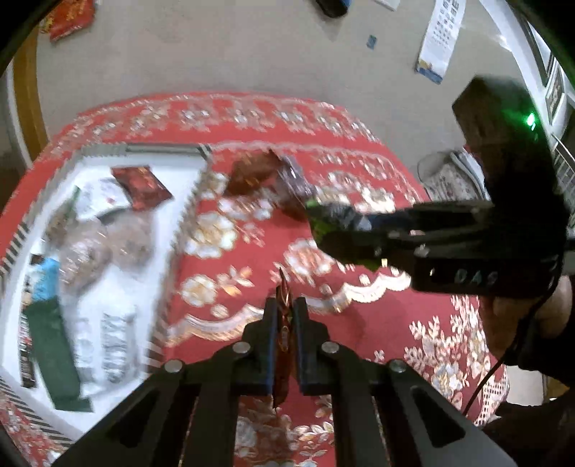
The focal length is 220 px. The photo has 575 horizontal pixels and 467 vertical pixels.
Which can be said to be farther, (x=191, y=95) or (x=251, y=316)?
(x=191, y=95)

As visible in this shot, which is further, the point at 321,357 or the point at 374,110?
the point at 374,110

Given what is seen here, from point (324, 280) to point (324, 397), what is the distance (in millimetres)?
109

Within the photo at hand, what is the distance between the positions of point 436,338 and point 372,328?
97 millimetres

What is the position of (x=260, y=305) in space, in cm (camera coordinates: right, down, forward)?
(-2.0, 5.0, 18.1)

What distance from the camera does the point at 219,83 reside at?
1.494ft

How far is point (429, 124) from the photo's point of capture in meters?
0.715

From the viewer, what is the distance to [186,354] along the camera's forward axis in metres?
0.142

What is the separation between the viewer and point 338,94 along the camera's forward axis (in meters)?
0.565

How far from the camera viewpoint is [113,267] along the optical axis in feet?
0.481

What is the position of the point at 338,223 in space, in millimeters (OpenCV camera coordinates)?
(35, -15, 141)

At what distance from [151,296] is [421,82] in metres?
0.982

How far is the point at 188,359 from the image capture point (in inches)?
5.50

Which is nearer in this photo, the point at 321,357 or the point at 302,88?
the point at 321,357

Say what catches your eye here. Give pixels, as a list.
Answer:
- thin red-orange packet [284,345]

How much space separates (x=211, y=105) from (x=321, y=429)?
558 mm

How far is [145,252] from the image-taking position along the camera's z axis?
155mm

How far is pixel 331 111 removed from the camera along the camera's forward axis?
520 millimetres
